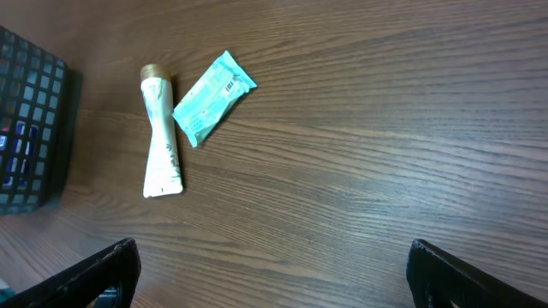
The glossy green tea packet is how far from the camera? Tell me briefly. About 40.2 cm.
Relative to my fingertips, how far to the side is the glossy green tea packet? Tell me briefly. 6.9 cm left, approximately.
